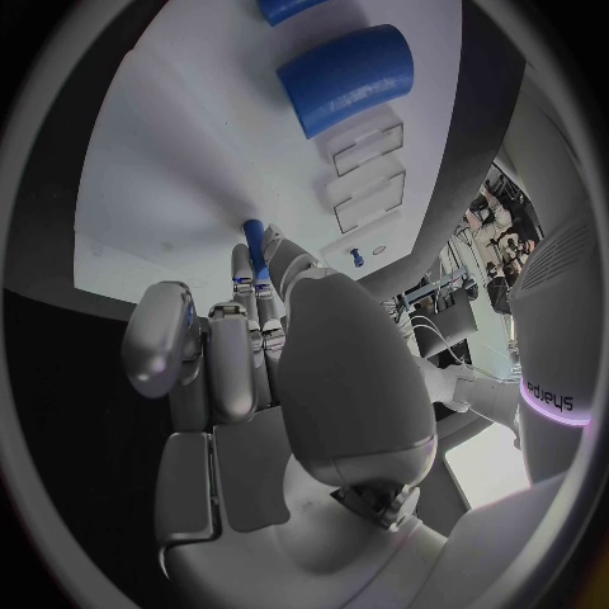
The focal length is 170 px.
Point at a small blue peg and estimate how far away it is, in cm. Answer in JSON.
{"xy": [254, 236], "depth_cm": 12.8}
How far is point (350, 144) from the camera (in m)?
0.092
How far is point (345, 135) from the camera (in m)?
0.093
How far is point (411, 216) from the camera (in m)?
0.198
